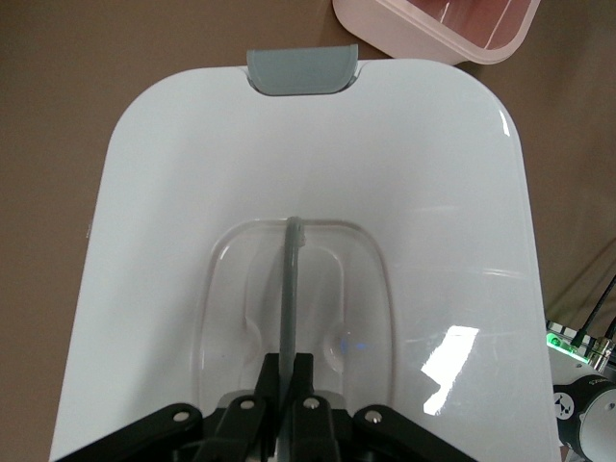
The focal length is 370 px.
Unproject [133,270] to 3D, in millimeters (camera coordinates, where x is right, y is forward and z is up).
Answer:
(-89, 186, -18)

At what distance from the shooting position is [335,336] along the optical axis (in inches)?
7.24

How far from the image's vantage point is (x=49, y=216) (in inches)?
17.20

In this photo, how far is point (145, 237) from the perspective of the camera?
0.190 m

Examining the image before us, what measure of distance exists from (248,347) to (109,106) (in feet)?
1.287

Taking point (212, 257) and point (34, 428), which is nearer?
point (212, 257)

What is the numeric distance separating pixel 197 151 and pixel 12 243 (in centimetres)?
37.1

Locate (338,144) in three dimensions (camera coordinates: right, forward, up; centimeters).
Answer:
(1.4, 19.6, 4.7)

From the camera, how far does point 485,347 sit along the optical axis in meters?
0.166

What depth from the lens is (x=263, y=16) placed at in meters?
0.480

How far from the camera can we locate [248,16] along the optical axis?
47.5 centimetres

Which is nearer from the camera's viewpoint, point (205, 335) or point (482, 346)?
point (482, 346)

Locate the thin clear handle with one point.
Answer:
[291, 290]

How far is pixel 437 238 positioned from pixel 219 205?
113 millimetres

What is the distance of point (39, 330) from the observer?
44.6cm

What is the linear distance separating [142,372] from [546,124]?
0.698 meters

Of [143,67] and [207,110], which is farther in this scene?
[143,67]

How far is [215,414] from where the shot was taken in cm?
12.0
